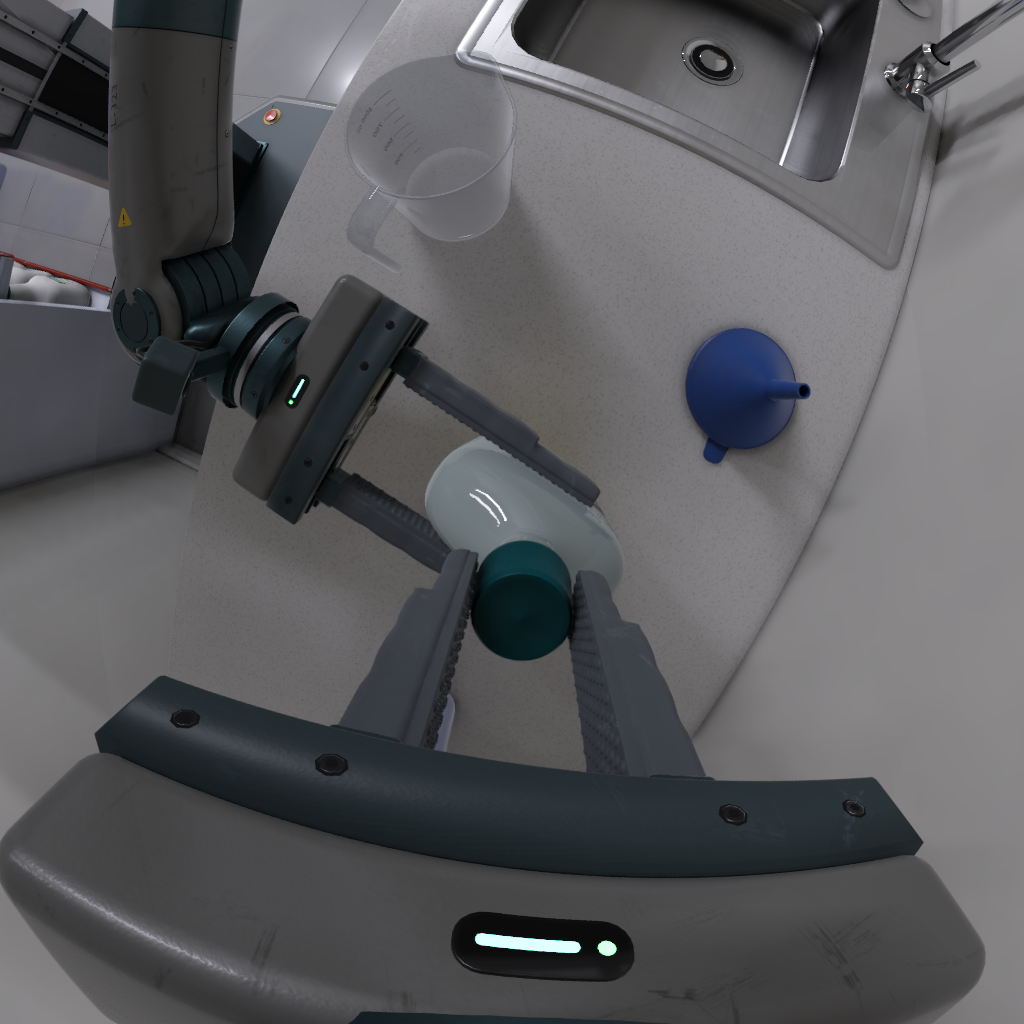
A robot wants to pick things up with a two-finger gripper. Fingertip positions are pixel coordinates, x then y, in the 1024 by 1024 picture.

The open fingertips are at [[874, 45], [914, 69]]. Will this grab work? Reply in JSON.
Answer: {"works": false, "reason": "finger_hits_object"}

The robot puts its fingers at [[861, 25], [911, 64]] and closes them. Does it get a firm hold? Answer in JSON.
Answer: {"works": false, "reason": "finger_hits_object"}

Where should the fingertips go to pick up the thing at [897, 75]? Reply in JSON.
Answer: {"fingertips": [[894, 56], [948, 98]]}

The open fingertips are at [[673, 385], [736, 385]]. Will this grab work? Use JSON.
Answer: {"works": false, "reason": "finger_hits_object"}

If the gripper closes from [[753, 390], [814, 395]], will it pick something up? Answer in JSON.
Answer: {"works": true}

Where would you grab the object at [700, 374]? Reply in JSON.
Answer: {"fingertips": [[791, 428], [792, 351]]}

